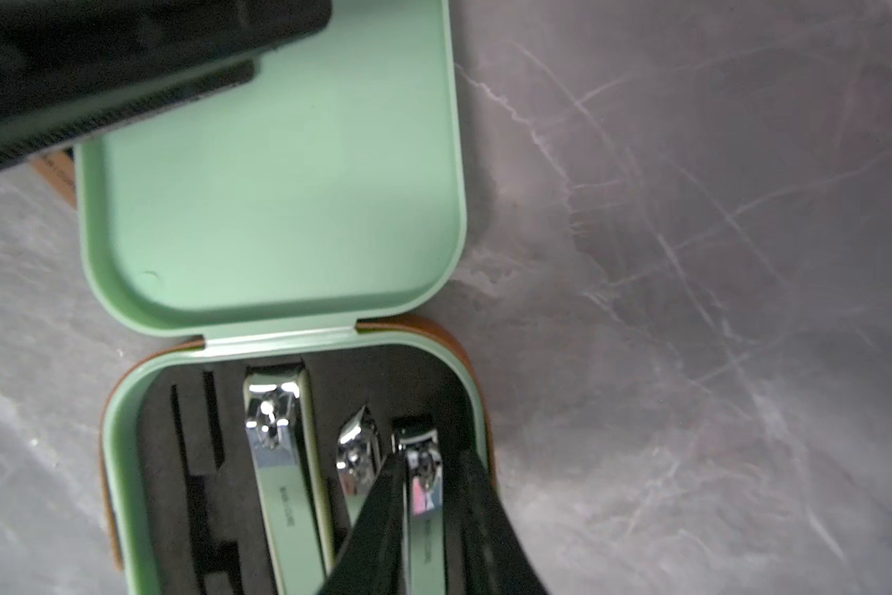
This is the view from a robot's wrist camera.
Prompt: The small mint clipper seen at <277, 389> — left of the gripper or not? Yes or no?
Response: Yes

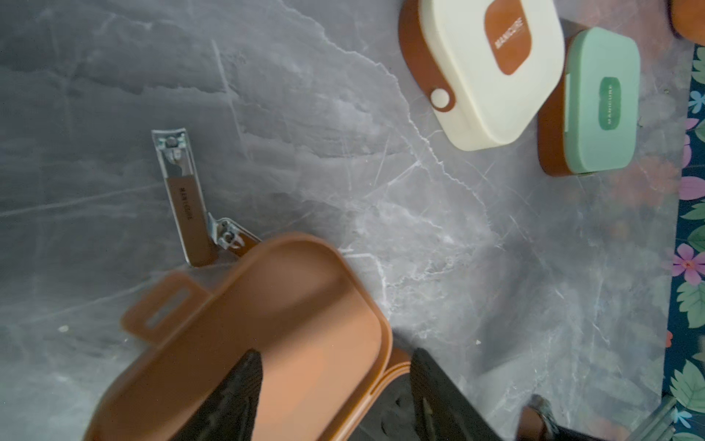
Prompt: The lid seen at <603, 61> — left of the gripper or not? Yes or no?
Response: No

